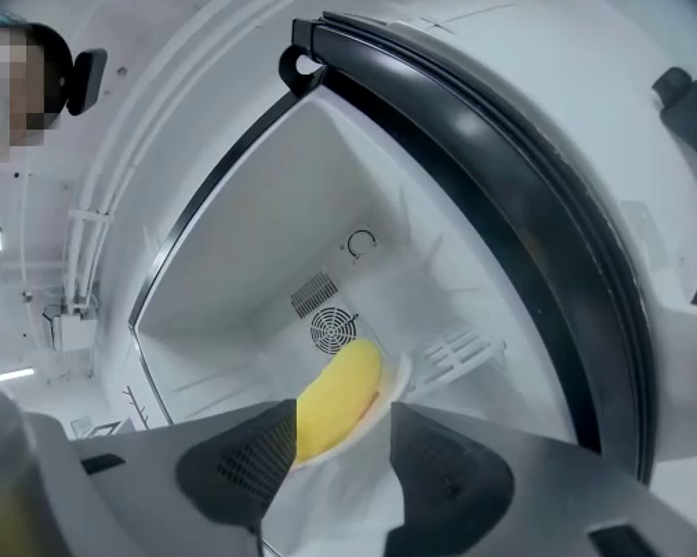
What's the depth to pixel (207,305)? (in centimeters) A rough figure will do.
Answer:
29 centimeters
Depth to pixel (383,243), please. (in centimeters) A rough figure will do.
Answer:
33 centimeters
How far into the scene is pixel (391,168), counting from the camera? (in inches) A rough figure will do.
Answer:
5 inches
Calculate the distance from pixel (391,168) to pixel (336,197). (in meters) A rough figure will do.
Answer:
0.14 meters
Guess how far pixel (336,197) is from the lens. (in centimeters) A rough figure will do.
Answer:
26 centimeters
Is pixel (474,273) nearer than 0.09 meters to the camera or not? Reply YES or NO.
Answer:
NO
